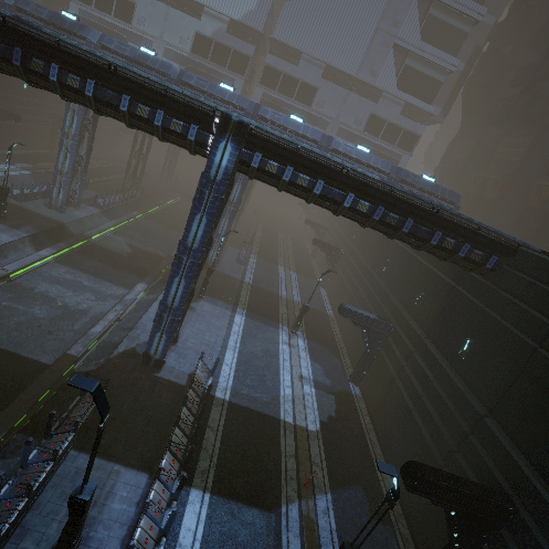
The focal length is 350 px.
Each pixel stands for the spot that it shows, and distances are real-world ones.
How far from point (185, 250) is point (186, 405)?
6630 millimetres

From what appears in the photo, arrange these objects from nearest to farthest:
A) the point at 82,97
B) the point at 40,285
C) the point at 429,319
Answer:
the point at 82,97, the point at 429,319, the point at 40,285

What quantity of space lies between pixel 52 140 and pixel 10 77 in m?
10.3

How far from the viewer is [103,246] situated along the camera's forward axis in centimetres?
2988

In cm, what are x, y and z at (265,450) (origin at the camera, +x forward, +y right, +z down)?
(1528, -41, 777)

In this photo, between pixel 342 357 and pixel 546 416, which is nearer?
pixel 546 416

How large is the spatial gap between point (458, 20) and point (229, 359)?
53100mm

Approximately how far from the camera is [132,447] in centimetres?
1275

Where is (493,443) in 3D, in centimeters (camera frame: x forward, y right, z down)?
(1241, 766, 597)

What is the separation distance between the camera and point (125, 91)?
13.4m

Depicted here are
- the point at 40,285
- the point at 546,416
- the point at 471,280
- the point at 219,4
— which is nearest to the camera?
the point at 546,416

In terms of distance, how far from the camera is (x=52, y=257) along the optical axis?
24.5 m

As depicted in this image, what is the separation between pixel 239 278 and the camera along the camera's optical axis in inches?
1289

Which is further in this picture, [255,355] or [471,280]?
[255,355]

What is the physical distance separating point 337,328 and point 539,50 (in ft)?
131

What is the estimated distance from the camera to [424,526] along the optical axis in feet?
45.9

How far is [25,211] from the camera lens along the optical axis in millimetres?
27450

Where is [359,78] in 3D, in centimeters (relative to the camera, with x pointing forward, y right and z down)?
(4856, 1126, -2595)

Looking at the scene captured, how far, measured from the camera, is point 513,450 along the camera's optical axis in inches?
462

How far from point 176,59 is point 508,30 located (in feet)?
145

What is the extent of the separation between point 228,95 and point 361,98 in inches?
1172

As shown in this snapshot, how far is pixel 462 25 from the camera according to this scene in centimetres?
4752

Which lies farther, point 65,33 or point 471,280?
point 65,33
